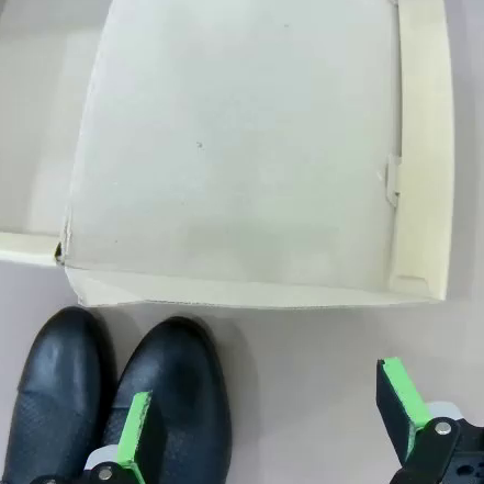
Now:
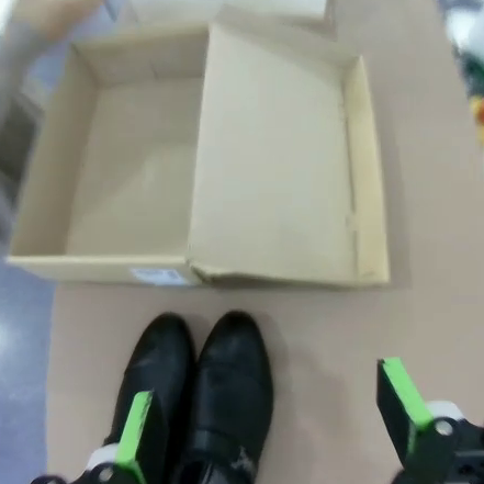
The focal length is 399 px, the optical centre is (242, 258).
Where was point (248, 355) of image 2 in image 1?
[192, 397]
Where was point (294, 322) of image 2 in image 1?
[276, 336]
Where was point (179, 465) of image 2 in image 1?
out of view
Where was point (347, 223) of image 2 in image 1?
[384, 177]
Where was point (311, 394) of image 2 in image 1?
[290, 446]
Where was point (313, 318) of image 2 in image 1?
[307, 334]
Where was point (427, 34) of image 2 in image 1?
out of view
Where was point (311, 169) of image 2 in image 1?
[332, 76]
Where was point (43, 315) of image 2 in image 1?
hidden
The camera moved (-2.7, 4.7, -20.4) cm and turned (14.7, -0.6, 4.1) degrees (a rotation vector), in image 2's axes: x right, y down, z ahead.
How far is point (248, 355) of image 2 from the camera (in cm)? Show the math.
Same point in image 1: (192, 397)
Lens distortion: too large to triangulate
Depth ≈ 41.9 cm
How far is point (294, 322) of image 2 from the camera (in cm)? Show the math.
Same point in image 1: (276, 336)
Lens distortion: small
Without the rotation = (276, 336) rotated by (-14.7, 0.6, -4.1) degrees = (293, 447)
Disparity in y = 447 − 322 = 125 px
Pixels from centre = 447 − 258 = 189 px
Depth = (focal length × move down − pixels from centre × move ahead) / disparity = (399 × 4.7 − 189 × (-20.4)) / 125 = (1875.3 − (-3855.6)) / 125 = 5730.9 / 125 = 45.8 cm
